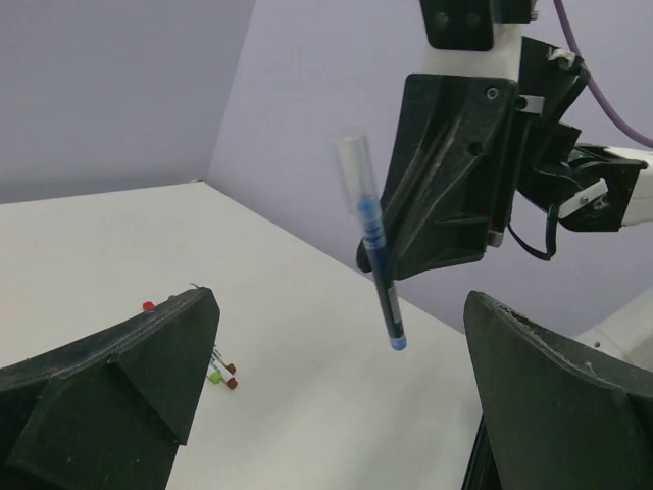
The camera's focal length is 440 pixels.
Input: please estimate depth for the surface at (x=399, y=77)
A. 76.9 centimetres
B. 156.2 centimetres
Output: A.
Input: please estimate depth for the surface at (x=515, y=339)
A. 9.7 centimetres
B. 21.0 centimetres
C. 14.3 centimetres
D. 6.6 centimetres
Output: A.
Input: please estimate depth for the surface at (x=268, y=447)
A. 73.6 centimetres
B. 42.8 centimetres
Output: B.
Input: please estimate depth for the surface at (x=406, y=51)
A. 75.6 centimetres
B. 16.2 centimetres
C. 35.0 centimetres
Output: A.
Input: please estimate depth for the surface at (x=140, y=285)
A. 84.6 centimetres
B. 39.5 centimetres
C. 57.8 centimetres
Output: C.
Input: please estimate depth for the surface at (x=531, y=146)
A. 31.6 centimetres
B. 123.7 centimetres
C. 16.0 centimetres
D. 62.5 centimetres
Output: A.
